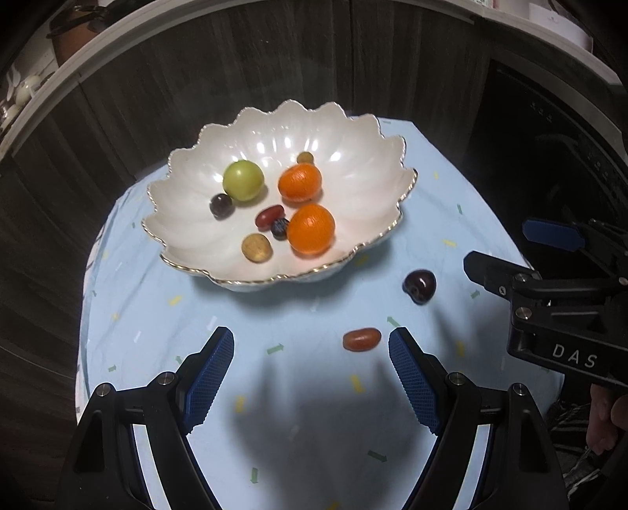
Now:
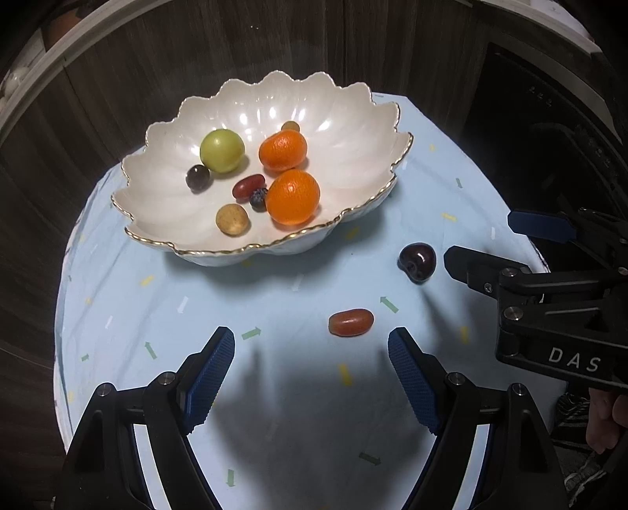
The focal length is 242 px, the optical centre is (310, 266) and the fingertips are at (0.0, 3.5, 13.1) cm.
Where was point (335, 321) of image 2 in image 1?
[349, 338]
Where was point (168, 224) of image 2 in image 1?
[196, 249]
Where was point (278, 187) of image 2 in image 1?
[299, 221]
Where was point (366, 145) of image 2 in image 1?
[374, 177]
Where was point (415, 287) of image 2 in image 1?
[417, 308]
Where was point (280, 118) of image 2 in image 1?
[295, 148]
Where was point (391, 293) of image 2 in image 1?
[396, 313]
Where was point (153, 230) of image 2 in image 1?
[184, 256]
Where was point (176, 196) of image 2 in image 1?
[201, 222]
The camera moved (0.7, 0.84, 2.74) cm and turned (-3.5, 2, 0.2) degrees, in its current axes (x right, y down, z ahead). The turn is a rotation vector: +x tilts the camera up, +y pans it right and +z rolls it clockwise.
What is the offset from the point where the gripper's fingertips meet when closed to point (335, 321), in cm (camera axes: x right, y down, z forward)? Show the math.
Match in image 1: (349, 338)
Lens distortion: small
Corrected for the turn = (349, 338) rotated by (3.5, -2, -0.2) degrees = (340, 322)
Parallax in x = 340 - 335 = 5 px, too small to triangulate
Depth by eye ≈ 15.8 cm
Right of the camera = (x - centre x) · depth / focal length = (335 - 310) · 15.8 / 242 = 1.6 cm
Down from the camera = (y - centre y) · depth / focal length = (321 - 266) · 15.8 / 242 = 3.6 cm
From the fingertips = (right, down, depth) - fingertips = (1.6, 3.6, 15.8) - (0.0, 3.5, 13.1) = (1.6, 0.1, 2.7) cm
Between the fingers? no
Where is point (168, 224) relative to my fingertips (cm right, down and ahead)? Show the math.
Match in image 1: (196, 249)
Lens distortion: too large to triangulate
Depth by eye ≈ 19.2 cm
Right of the camera ≈ -13.1 cm
Down from the camera ≈ -3.9 cm
From the fingertips = (right, down, depth) - fingertips = (-13.1, -3.9, 19.2) - (0.0, 3.5, 13.1) = (-13.1, -7.4, 6.1) cm
Between the fingers? no
